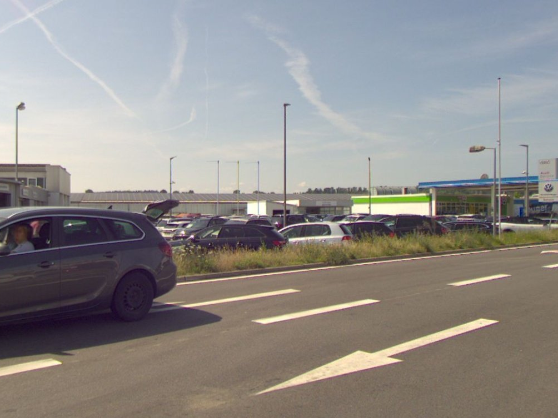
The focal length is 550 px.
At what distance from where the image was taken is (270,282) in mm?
11275

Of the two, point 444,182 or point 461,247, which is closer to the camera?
point 461,247

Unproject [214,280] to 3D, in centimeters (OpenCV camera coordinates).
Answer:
(-132, 140, 1126)

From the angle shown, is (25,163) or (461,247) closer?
(461,247)

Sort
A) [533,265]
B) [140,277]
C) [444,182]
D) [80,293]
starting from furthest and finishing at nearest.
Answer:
[444,182] → [533,265] → [140,277] → [80,293]

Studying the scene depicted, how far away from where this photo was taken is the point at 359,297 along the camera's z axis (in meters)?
9.92

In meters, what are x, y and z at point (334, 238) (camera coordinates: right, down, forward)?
(1.79, 0.96, 19.45)

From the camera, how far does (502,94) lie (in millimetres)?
29437

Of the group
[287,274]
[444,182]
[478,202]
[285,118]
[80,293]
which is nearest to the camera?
[80,293]

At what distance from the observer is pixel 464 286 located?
1170 centimetres

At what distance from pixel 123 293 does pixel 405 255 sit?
12711mm

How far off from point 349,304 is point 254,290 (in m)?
1.85

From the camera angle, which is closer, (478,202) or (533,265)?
(533,265)

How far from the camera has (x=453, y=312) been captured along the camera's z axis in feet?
28.6

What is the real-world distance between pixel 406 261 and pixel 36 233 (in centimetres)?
1225

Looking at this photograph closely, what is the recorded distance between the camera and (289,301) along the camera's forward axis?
29.9 feet

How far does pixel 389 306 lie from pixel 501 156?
74.0ft

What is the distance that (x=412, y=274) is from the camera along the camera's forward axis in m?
13.5

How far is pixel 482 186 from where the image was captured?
82951 millimetres

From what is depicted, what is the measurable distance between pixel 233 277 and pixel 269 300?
2.69 metres

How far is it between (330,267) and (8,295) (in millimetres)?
9576

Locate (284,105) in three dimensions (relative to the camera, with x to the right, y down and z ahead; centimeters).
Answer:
(25, -579, 3287)

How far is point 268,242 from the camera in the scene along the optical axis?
17082mm
